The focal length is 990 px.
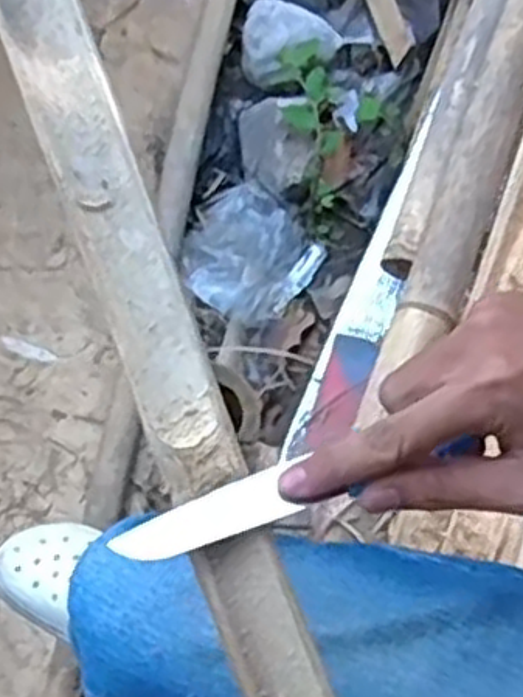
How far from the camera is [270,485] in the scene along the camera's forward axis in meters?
0.366

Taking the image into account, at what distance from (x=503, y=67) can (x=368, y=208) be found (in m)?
0.631

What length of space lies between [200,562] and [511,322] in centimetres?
14.0

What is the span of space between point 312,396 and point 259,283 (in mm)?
561

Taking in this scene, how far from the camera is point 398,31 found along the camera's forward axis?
1500 mm

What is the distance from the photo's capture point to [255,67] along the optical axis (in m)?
1.461

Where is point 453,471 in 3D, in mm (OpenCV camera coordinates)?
(69, 44, 355)

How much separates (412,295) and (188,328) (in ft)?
1.199

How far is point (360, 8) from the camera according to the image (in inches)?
59.37

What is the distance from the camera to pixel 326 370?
826mm

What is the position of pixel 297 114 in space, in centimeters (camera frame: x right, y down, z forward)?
(4.7, -31.4, 137.7)

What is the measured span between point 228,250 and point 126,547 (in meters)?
1.069

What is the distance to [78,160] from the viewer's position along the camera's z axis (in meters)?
0.388

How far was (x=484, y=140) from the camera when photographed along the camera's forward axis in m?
0.762

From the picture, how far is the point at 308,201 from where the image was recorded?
1.396 m

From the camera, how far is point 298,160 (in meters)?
1.374

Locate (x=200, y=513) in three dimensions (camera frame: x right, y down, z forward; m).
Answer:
(-0.023, 0.061, 0.362)

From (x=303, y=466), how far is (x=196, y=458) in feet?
0.134
